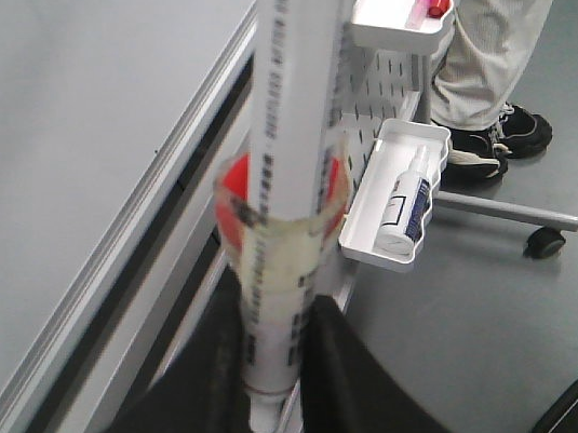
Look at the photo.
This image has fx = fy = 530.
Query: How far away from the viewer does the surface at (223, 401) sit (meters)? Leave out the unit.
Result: 0.076
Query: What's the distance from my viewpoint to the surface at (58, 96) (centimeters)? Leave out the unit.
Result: 19.8
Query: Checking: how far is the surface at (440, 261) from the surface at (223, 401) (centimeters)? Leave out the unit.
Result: 107.1
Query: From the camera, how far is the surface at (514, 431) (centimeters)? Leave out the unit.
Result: 91.2
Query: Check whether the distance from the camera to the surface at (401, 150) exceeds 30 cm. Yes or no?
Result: Yes
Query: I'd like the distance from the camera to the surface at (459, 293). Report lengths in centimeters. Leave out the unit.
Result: 105.6
